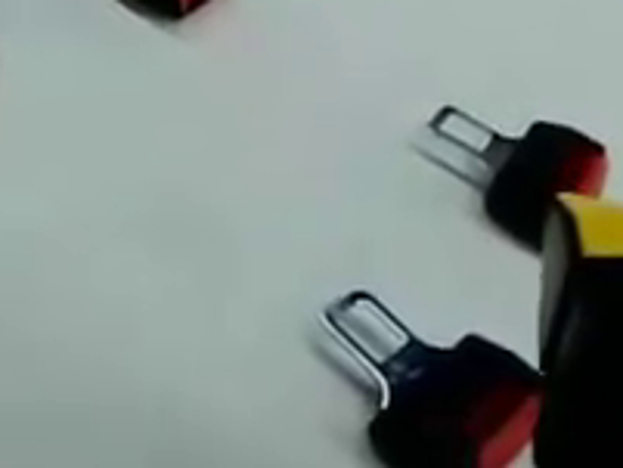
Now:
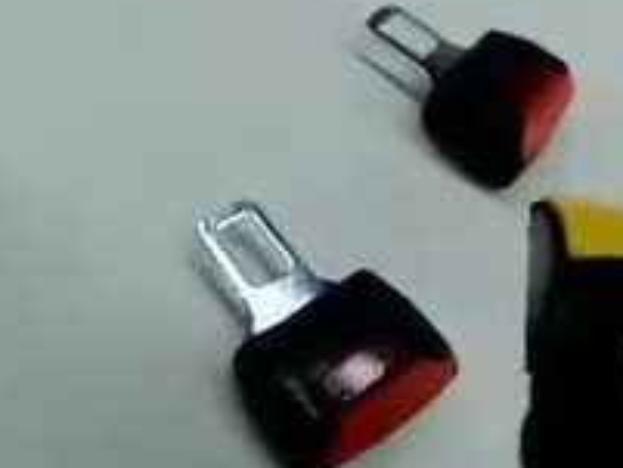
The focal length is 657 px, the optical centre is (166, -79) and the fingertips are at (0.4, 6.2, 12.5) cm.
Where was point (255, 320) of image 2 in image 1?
[379, 390]
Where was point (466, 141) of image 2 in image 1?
[528, 218]
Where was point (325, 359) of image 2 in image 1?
[450, 413]
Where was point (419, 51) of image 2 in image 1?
[477, 145]
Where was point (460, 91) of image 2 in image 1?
[516, 178]
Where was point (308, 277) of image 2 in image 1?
[421, 347]
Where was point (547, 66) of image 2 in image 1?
[587, 149]
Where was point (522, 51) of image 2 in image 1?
[565, 137]
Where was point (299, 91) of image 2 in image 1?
[376, 188]
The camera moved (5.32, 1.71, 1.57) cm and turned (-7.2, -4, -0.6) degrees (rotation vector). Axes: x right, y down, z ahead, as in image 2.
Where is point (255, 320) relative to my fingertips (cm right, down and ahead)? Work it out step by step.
Match in image 1: (379, 390)
Lens distortion: too large to triangulate
Depth: about 15.8 cm
Right of the camera: about 2.5 cm
Down from the camera: about 11.2 cm
From the fingertips = (right, down, depth) - fingertips = (2.5, 11.2, 15.8) - (0.4, 6.2, 12.5) = (2.1, 5.0, 3.3) cm
If I closed now, would that point be between the fingertips? no
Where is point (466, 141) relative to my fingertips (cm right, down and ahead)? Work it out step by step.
Match in image 1: (528, 218)
Lens distortion: too large to triangulate
Depth: about 19.8 cm
Right of the camera: about 10.2 cm
Down from the camera: about 7.5 cm
From the fingertips = (right, down, depth) - fingertips = (10.2, 7.5, 19.8) - (0.4, 6.2, 12.5) = (9.8, 1.3, 7.3) cm
If I closed now, would that point be between the fingertips? no
